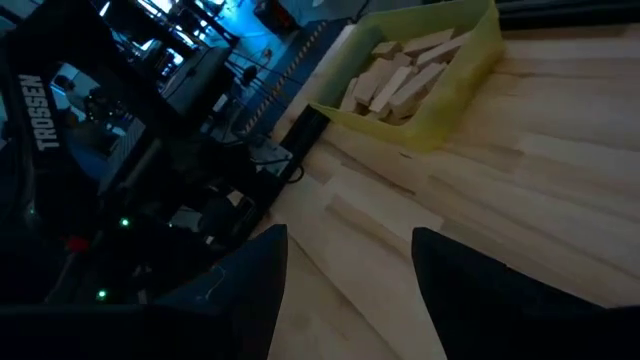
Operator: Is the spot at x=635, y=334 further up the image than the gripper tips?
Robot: No.
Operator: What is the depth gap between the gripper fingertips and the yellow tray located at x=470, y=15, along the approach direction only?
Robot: 34.7 centimeters.
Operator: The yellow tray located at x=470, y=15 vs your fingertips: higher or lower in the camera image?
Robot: Higher.
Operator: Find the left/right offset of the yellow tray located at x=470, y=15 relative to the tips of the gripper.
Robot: 16.9 centimeters to the right.
